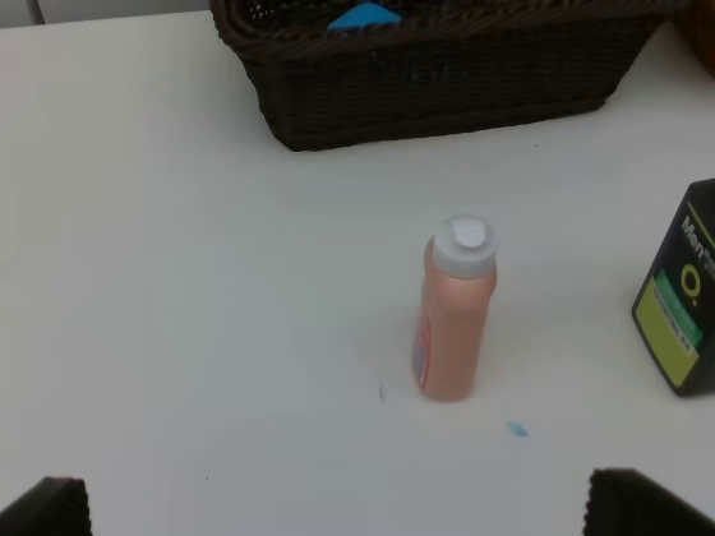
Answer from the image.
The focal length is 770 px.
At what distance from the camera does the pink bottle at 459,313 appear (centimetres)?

Roughly 35.7 centimetres.

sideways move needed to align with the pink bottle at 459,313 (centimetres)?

Right: 6.5 centimetres.

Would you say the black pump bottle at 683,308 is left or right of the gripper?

Right.

